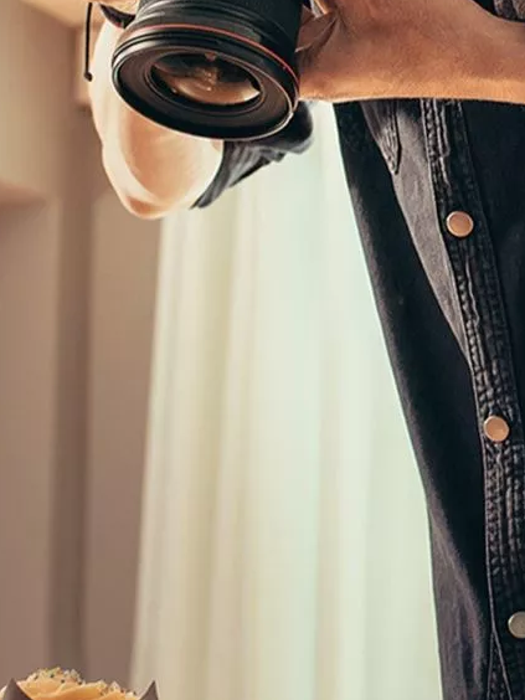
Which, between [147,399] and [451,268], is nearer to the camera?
[451,268]

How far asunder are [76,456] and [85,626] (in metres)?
0.26

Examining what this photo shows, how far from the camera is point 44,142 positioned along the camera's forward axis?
293 cm

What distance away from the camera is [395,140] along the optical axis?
34.2 inches

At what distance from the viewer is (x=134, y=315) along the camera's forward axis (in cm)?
289

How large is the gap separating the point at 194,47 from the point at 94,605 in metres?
2.19

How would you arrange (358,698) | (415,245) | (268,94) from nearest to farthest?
(268,94) → (415,245) → (358,698)

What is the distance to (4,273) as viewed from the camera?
9.60 ft

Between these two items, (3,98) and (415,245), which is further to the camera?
(3,98)

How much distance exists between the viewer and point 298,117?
968 millimetres

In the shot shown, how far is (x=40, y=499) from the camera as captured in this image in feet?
9.26

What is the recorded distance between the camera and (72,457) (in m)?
2.88

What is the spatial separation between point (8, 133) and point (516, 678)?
2196mm

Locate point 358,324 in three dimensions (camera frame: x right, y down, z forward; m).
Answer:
(0.13, -0.03, 2.48)

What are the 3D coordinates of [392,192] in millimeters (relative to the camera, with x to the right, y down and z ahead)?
(65, -78, 931)

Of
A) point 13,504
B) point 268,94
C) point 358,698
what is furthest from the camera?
point 13,504

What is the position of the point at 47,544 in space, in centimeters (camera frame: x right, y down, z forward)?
(-32, 29, 280)

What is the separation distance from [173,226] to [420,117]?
6.19ft

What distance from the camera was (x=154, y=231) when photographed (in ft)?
9.46

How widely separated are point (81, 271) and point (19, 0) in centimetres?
44

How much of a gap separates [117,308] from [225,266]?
307mm

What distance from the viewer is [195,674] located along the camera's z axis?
8.23ft

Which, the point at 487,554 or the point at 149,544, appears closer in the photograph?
the point at 487,554
